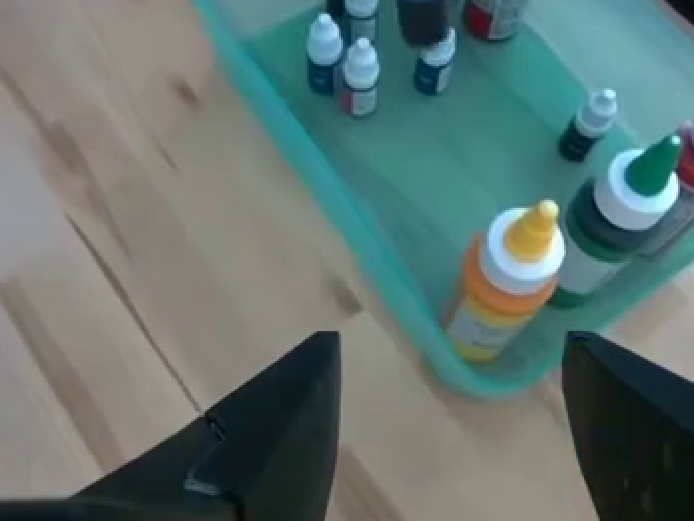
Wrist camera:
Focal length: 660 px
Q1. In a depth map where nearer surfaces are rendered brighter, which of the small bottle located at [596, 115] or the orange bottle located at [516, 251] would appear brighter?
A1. The orange bottle

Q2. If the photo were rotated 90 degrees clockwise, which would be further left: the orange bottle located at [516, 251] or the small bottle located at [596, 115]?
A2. The orange bottle

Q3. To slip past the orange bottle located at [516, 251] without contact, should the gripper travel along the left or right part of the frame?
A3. Left

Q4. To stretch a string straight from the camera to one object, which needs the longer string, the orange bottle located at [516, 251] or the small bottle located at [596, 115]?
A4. The small bottle

